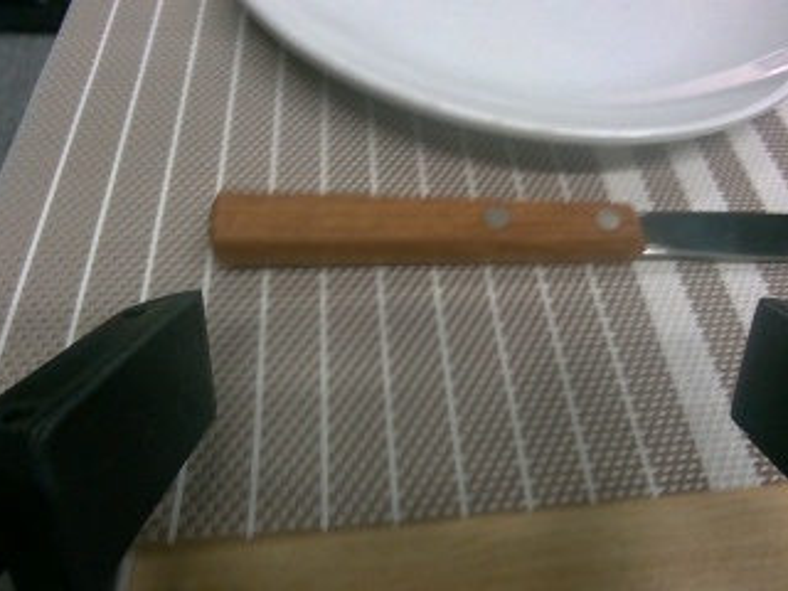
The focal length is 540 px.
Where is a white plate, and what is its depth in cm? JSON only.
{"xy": [562, 70], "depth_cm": 16.5}
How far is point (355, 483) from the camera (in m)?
0.098
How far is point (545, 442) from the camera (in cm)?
10.6
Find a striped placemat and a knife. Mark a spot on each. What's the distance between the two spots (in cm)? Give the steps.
Striped placemat: pixel (439, 392), depth ≈ 10.8 cm
Knife: pixel (299, 227), depth ≈ 11.1 cm
Offset across the image ≈ 4.5 cm
Depth offset = 11.1 − 10.8 = 0.3 cm
Distance = √(offset across the image² + depth offset²) = √(4.5² + 0.3²) = 4.5 cm
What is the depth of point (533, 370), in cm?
11.3
